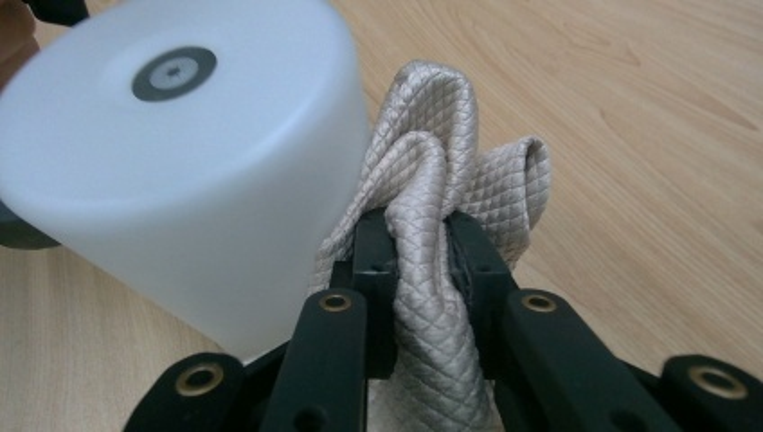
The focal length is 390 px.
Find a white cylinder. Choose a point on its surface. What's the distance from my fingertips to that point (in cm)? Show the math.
Where the fingertips would meet: pixel (411, 238), depth ≈ 11.2 cm
White cylinder: pixel (184, 126), depth ≈ 8.0 cm
Ahead = object depth - fingertip depth = 8.0 - 11.2 = -3.2 cm
Right of the fingertips ≈ -4.9 cm
Down from the fingertips ≈ -2.5 cm
Total distance = sqrt(ahead^2 + right^2 + down^2) = sqrt((-3.2)^2 + (-4.9)^2 + (-2.5)^2) = 6.4 cm
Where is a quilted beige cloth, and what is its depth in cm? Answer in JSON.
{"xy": [427, 177], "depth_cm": 9.4}
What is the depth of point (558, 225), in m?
0.188
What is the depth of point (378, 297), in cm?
7.6
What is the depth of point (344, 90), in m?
0.090
